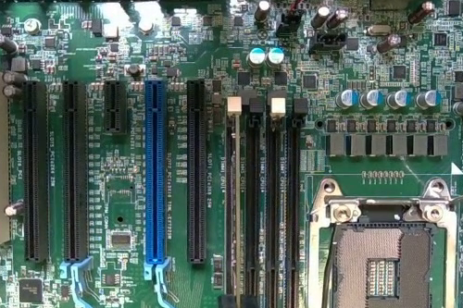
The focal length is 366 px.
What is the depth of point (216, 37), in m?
0.19
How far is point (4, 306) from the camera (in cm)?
19.0
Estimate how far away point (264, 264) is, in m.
0.19
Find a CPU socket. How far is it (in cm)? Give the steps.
Location: (380, 278)
Opposite edges: (307, 268), (456, 270)
Apparent size = √((456 - 307)² + (270 - 268)²) = 149 px
Real size ≈ 7.8 cm
Distance from the camera = focal length × real size / apparent size = 366 × 7.8 / 149 = 19.2 cm
